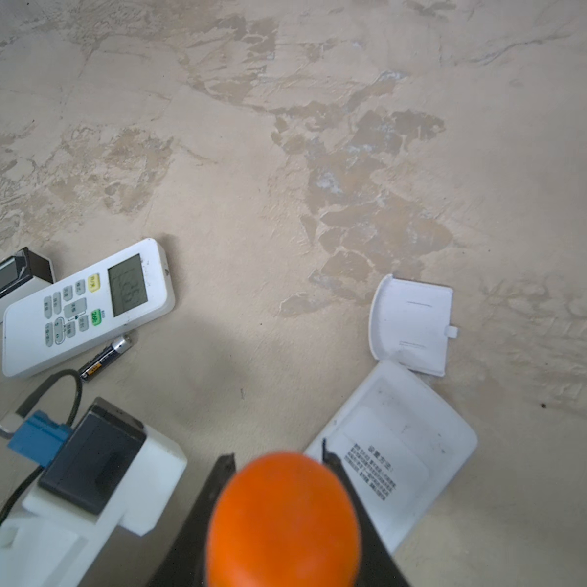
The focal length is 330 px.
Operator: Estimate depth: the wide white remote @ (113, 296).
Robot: 23.2 cm
